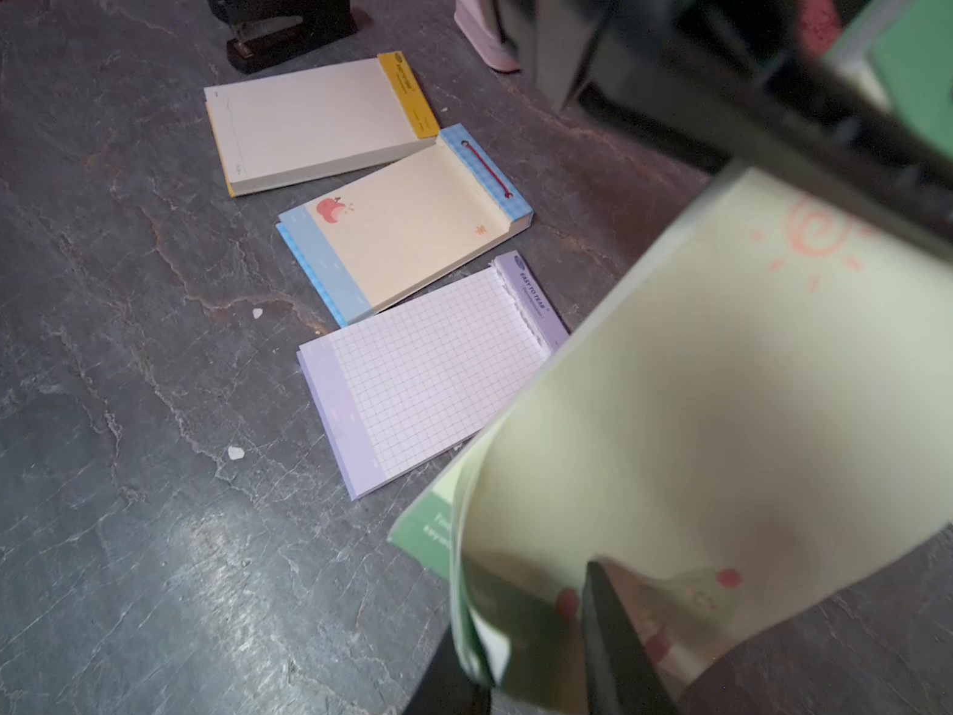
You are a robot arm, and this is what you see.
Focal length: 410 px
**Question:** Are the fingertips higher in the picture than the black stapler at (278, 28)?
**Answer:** no

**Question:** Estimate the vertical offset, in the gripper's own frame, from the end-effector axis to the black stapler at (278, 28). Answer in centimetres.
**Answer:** up: 16 centimetres

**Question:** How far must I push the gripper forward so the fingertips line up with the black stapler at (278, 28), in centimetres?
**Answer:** 34 centimetres

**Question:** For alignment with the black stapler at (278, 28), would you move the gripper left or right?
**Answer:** left

